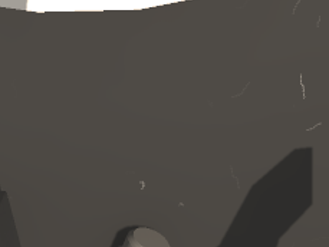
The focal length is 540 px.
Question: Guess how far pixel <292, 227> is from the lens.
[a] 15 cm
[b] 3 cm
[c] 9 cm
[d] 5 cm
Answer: [a] 15 cm

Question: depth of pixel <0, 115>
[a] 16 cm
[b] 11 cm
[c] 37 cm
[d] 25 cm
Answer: [b] 11 cm

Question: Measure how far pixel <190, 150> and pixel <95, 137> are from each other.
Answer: 2 cm

